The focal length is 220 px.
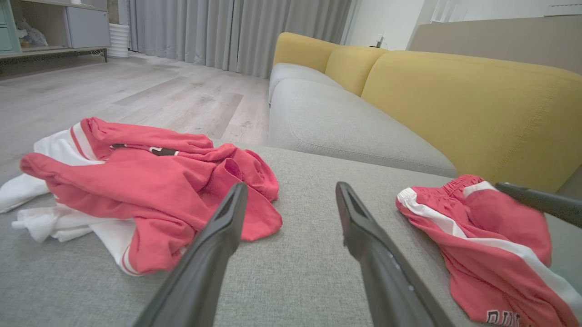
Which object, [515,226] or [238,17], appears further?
[238,17]

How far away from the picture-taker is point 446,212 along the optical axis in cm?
24.5

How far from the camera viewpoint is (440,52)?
51.85 inches

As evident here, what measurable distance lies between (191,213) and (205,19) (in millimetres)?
3705

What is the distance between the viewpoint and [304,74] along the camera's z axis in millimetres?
1777

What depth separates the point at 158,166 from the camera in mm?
194

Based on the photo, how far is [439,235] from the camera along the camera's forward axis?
214 mm

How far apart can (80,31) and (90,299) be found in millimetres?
2696

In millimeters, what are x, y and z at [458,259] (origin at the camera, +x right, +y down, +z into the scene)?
(155, 80, 202)

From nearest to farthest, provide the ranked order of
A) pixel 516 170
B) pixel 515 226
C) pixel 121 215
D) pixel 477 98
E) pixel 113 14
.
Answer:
pixel 121 215 < pixel 515 226 < pixel 516 170 < pixel 477 98 < pixel 113 14

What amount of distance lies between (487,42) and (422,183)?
1.149 metres

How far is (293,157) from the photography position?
384mm

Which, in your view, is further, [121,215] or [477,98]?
[477,98]

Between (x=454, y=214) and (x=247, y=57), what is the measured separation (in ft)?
11.862

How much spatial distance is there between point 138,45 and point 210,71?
46.08 inches

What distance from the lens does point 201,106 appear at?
1655 millimetres

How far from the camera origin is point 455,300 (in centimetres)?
18.9

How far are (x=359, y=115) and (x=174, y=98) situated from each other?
147.9 cm

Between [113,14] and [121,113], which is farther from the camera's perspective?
[113,14]

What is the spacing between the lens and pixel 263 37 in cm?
317.0

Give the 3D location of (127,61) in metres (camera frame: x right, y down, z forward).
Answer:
(-1.866, -1.276, 2.440)

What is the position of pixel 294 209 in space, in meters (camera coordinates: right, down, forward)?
(0.003, 0.040, 0.252)

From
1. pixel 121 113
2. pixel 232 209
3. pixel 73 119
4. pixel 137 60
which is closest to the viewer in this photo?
pixel 232 209
